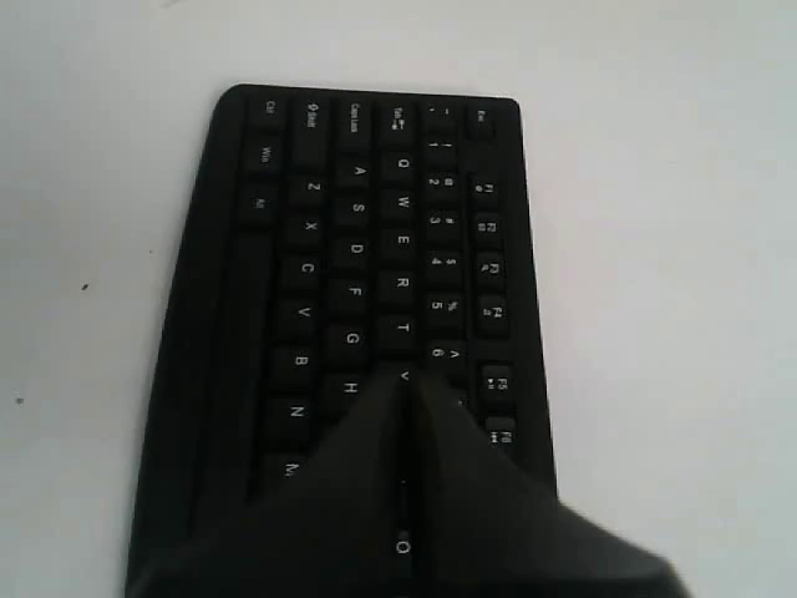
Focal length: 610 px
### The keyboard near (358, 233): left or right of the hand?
Left.

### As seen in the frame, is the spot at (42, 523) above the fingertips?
No.

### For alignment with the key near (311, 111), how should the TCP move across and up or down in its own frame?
Left: 3.7 centimetres, up: 4.6 centimetres.

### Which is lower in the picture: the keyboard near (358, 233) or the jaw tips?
The jaw tips.

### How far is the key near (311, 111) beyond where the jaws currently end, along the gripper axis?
17.8 centimetres.

